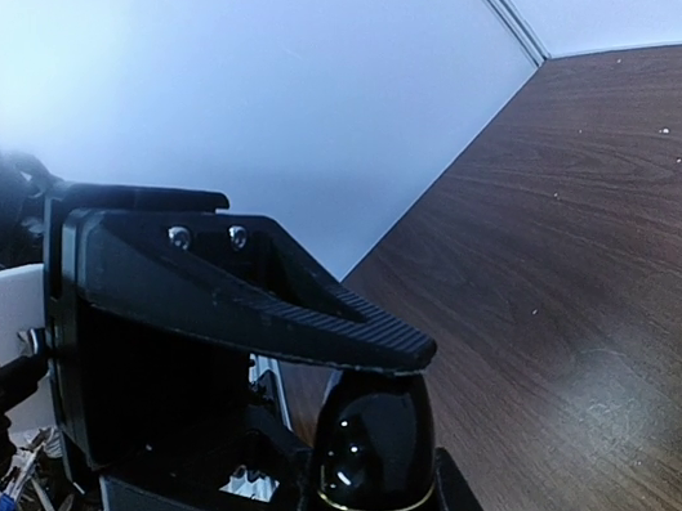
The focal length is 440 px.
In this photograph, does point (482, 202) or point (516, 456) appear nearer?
point (516, 456)

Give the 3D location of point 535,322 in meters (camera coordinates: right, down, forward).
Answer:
(0.166, 0.059, 0.346)

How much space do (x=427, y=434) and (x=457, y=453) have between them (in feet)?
0.932

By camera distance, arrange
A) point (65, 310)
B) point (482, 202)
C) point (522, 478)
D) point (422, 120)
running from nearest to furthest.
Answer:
point (65, 310), point (522, 478), point (482, 202), point (422, 120)

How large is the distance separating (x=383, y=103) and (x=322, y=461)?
0.683m

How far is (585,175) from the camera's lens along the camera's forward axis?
0.410 metres

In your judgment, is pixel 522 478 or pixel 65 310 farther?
pixel 522 478

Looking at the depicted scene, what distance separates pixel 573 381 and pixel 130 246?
0.990ft

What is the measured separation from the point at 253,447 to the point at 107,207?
0.087 m

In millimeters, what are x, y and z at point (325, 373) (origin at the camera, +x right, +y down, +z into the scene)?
(-21, 152, 549)

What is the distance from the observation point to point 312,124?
673 mm

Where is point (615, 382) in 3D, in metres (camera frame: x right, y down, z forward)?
(0.186, 0.090, 0.250)

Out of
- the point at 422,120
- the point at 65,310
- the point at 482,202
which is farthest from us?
the point at 422,120

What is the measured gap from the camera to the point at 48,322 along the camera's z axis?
103 millimetres

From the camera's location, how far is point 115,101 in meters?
0.591

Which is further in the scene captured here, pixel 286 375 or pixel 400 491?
pixel 286 375

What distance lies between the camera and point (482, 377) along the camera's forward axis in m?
0.351

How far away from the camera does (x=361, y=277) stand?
654 mm

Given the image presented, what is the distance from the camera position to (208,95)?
2.049ft

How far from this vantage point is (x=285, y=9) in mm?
612

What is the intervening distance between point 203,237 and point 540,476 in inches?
10.50

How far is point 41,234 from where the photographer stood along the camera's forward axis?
14.6cm

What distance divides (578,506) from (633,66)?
53.6cm
